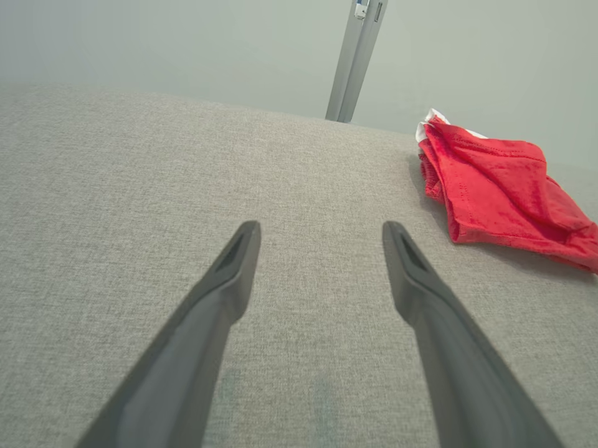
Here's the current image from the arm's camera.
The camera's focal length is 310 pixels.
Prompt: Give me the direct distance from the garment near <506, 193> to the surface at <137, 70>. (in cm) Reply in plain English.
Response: A straight line from the garment near <506, 193> to the surface at <137, 70> would be 71.6 centimeters long.

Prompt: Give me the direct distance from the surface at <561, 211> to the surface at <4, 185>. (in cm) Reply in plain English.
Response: A straight line from the surface at <561, 211> to the surface at <4, 185> would be 42.3 centimeters long.

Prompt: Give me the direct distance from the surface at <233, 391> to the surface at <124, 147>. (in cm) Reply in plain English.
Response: A straight line from the surface at <233, 391> to the surface at <124, 147> would be 22.5 centimeters long.

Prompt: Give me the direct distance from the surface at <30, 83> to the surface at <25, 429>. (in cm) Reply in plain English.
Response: A straight line from the surface at <30, 83> to the surface at <25, 429> would be 39.7 centimeters long.

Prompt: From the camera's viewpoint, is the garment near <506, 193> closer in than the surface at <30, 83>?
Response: yes

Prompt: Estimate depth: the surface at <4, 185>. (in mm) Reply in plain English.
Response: The surface at <4, 185> is at a depth of 213 millimeters.

